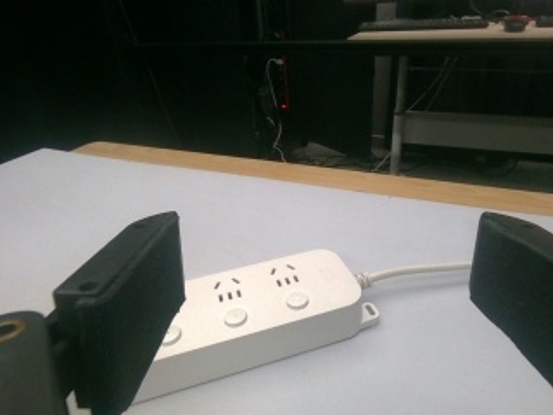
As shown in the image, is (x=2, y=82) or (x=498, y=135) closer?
(x=2, y=82)

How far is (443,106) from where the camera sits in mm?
2086

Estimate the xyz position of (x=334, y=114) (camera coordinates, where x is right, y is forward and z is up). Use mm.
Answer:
(343, 2213, 546)

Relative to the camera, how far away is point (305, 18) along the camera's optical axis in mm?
2055

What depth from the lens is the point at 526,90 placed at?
1.890 metres

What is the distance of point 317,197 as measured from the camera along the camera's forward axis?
1.466 feet

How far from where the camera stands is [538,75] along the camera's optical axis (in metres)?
1.841

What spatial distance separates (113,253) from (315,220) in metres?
0.337

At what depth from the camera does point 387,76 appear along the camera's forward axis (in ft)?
6.632

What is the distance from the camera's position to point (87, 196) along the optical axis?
1.607 ft

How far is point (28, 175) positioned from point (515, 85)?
2167 mm

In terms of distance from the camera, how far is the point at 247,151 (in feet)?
6.112

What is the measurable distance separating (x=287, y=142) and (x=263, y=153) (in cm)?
37.5

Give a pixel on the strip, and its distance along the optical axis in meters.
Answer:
(265, 306), 0.258 meters

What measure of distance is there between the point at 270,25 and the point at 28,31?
1.374 metres

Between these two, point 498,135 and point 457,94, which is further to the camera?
point 457,94

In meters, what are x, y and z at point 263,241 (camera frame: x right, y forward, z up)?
(-0.013, 0.375, -0.034)

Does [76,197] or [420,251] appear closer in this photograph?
[420,251]
